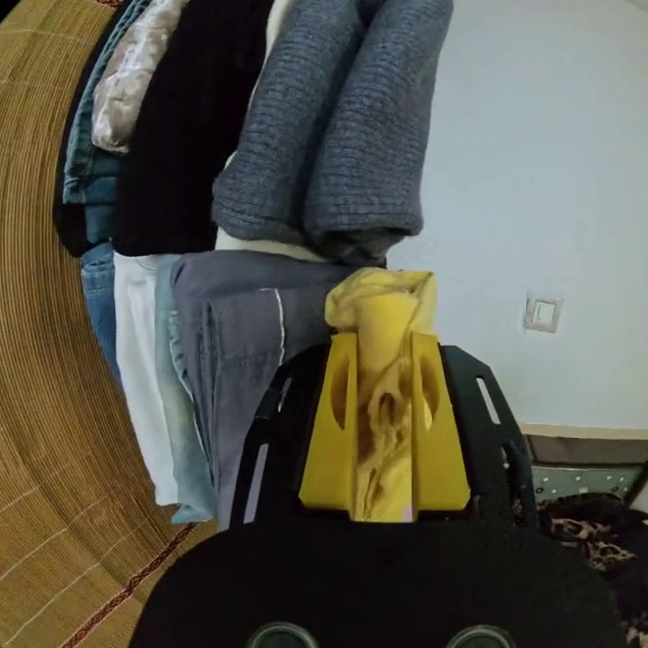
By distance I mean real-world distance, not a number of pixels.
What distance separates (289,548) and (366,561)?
0.053 ft

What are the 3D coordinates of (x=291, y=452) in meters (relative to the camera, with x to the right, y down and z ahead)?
(-0.010, 0.036, 0.074)

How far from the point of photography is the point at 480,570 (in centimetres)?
3.4

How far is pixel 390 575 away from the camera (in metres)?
0.038

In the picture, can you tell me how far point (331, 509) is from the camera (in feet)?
0.196

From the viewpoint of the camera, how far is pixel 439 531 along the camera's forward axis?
44 millimetres

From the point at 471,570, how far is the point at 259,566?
4.2 cm

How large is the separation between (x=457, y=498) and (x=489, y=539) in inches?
0.60

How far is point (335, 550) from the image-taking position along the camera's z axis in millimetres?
44

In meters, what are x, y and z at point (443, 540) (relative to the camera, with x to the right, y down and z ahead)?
(0.023, 0.044, 0.042)

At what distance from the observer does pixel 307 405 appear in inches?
3.43

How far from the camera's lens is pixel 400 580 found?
3.7cm

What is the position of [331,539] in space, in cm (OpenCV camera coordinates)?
(0.0, 4.4, 4.6)

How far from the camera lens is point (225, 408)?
15.1cm

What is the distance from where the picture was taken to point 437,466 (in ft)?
0.207

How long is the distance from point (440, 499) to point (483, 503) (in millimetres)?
11
